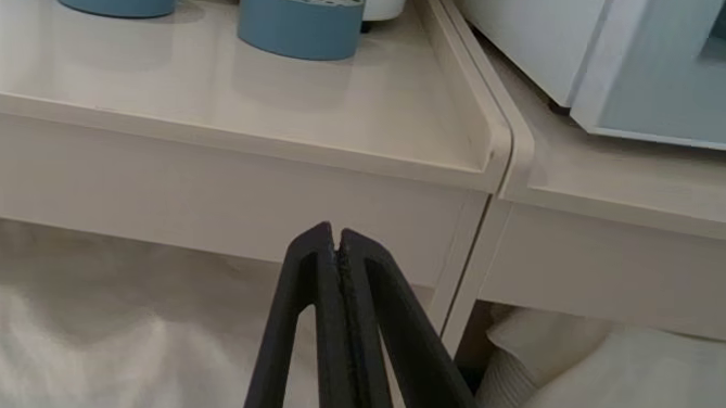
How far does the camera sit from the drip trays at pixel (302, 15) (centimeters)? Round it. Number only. 65
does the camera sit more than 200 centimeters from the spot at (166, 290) no
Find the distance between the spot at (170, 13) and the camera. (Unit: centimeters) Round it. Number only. 71
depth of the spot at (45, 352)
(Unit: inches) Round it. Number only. 28
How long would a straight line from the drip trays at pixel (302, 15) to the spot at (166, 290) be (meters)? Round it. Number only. 0.31
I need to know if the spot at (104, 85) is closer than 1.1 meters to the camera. yes
